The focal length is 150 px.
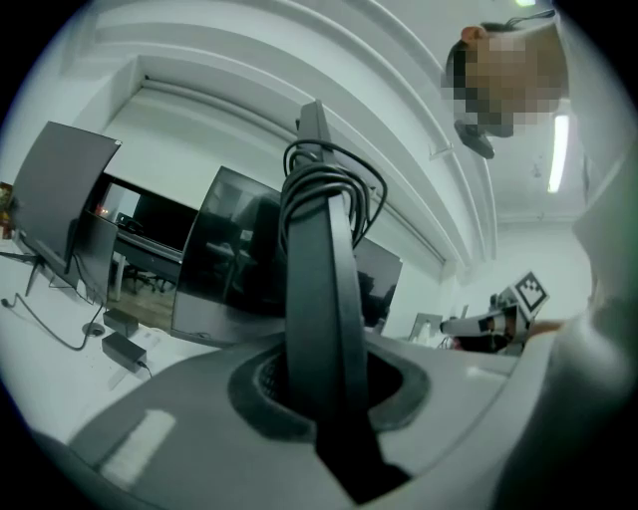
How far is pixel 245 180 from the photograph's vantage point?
0.273 metres

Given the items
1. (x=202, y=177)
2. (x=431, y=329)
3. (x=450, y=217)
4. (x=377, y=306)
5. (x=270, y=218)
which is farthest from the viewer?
(x=450, y=217)

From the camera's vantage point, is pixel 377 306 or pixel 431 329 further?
pixel 431 329

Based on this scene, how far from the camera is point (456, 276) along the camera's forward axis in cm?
189.5

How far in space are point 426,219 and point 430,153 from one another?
62.3cm

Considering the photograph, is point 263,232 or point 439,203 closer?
point 263,232

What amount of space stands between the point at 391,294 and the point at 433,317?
3.519 ft

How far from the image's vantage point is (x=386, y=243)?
122.5 cm

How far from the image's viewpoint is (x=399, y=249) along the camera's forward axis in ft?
4.355

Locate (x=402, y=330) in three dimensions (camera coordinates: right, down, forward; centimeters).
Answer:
(84.8, 80.5, 139.6)

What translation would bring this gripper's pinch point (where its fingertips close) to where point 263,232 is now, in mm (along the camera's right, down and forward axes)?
(-131, -100, 189)

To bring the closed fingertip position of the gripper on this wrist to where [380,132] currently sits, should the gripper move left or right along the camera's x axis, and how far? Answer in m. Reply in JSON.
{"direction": "right", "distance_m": 0.368}

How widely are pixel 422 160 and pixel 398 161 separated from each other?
8.38 inches

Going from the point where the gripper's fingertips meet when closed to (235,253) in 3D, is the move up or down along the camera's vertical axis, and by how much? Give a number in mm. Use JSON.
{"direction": "up", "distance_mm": 56}

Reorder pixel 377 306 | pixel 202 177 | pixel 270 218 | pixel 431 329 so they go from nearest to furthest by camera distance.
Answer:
pixel 270 218
pixel 377 306
pixel 202 177
pixel 431 329

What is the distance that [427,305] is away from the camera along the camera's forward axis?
1728 mm

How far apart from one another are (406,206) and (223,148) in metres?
1.374

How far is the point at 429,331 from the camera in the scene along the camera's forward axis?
95.5 centimetres

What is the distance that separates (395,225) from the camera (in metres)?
1.298

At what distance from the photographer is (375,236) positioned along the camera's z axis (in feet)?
3.777

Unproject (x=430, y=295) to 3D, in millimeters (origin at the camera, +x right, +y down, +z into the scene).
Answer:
(1475, 556, 1771)

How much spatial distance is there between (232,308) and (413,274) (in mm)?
1676

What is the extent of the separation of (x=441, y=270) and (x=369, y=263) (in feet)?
7.629

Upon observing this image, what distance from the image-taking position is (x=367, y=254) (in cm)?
44.3

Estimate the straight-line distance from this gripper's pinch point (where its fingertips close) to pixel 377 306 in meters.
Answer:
0.432

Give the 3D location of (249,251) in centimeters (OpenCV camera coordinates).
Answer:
(-14.9, -0.7, 28.8)

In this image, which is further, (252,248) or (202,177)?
(202,177)
